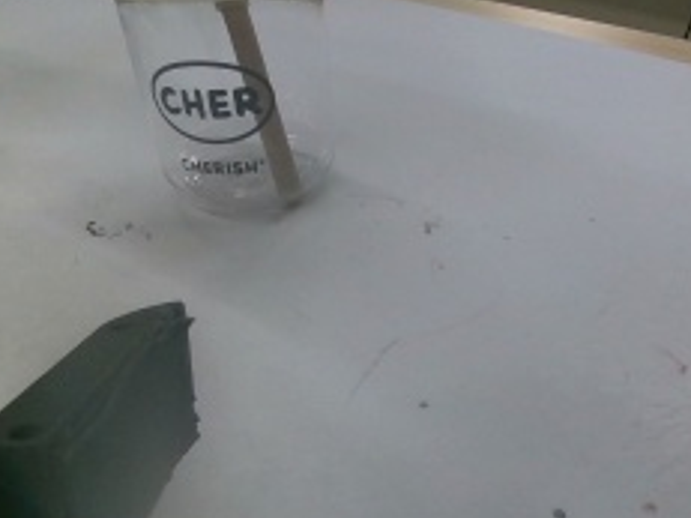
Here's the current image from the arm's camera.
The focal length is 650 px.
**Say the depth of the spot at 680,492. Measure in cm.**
15.0

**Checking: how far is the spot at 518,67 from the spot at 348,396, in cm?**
25.7

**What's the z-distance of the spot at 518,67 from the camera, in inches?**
14.5

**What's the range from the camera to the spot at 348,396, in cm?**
18.3

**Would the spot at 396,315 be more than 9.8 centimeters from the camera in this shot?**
yes

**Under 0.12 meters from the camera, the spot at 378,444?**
no

